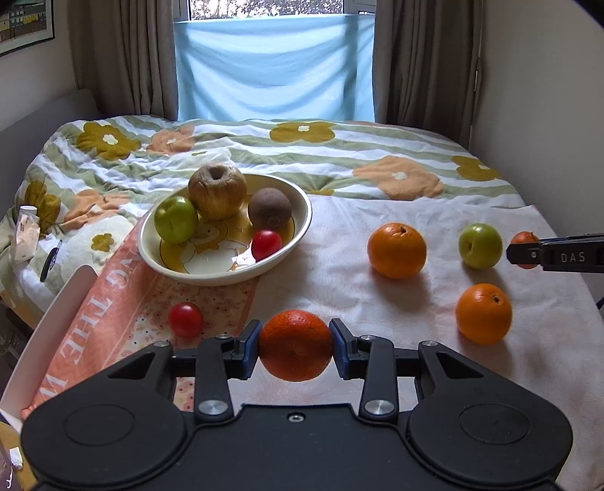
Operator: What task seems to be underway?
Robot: The gripper seems to be picking up or moving a round orange fruit.
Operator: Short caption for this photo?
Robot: Gripper handling fruit over a bed
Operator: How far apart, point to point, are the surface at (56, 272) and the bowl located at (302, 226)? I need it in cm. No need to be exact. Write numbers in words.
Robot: Sixty-eight centimetres
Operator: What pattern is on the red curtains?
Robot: The curtains aren't red; they are plain grey-brown.
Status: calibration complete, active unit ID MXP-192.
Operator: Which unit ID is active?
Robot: MXP-192
